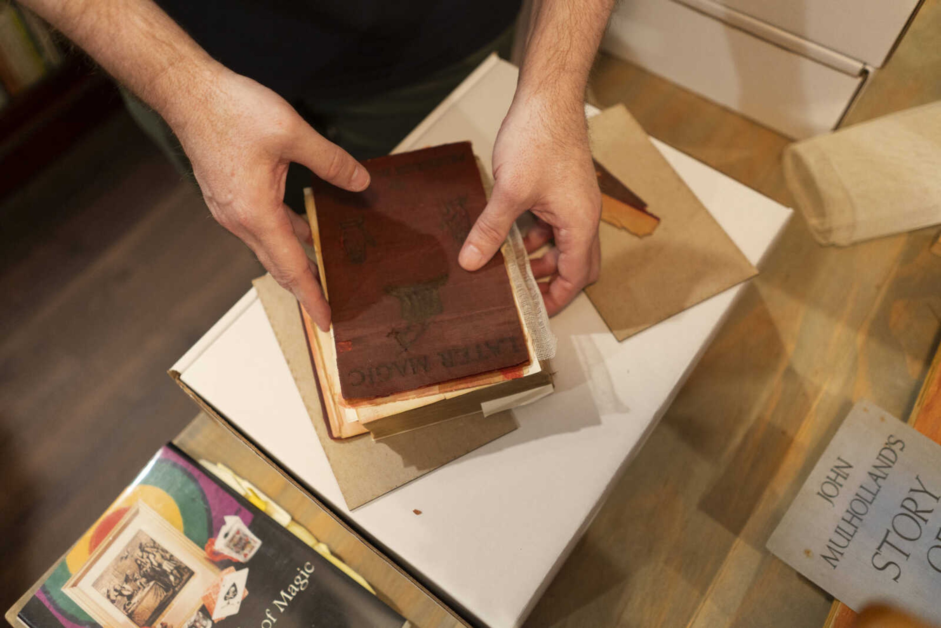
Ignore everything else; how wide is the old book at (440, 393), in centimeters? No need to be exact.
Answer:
Roughly 16 cm.
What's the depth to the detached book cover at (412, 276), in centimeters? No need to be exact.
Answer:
The depth is 49 cm.
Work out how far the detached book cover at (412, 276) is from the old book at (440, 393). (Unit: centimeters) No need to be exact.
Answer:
Roughly 8 cm.
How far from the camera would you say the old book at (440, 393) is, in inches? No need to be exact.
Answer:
I'd estimate 18 in.
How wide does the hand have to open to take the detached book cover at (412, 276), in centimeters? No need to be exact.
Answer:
That'd be about 12 cm.
